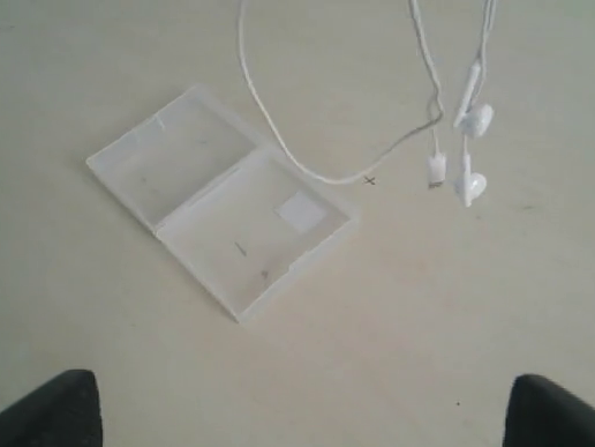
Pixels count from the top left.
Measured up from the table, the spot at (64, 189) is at 0 millimetres.
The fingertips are 209 millimetres off the table.
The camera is 327 millimetres above the table.
